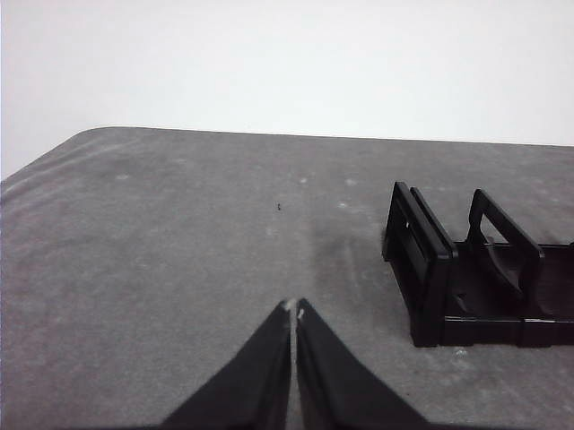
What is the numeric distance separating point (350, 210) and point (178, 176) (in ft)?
0.783

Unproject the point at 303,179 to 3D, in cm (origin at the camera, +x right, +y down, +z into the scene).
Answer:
(1.4, -5.0, 55.8)

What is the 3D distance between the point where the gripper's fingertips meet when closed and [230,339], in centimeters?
18.9

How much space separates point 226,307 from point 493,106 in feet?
2.028

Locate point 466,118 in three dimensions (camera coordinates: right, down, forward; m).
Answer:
(0.306, -0.172, 0.725)

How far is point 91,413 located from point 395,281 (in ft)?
0.823

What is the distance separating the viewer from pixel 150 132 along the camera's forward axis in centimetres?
71.3

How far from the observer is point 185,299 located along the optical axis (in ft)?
1.090

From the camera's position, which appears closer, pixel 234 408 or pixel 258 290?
pixel 234 408

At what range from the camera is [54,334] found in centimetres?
29.4

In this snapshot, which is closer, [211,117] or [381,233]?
[381,233]

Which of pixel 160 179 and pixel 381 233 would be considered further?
pixel 160 179

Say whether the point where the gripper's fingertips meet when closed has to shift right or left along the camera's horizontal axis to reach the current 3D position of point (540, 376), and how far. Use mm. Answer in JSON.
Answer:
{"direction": "right", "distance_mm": 167}

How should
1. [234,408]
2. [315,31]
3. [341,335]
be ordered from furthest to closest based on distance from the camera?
[315,31] > [341,335] > [234,408]

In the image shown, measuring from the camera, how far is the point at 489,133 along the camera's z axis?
0.737 metres

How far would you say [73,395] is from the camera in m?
0.251

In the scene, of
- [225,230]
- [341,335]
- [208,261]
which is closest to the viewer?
[341,335]

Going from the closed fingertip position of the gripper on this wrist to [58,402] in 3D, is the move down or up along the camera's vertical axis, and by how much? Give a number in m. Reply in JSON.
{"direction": "down", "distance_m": 0.083}

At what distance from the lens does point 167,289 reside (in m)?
0.343

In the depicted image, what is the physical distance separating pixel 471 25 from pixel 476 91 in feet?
0.354

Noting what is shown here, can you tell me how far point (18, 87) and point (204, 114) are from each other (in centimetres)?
32.0

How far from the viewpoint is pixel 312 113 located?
722 millimetres

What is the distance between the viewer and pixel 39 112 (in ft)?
2.378

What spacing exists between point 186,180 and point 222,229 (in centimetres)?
14.0

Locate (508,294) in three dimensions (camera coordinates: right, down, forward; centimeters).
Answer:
(17.2, 6.3, 32.7)

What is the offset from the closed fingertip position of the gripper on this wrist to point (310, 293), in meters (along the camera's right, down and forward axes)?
(0.013, 0.037, 0.223)

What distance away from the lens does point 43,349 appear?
0.281 metres
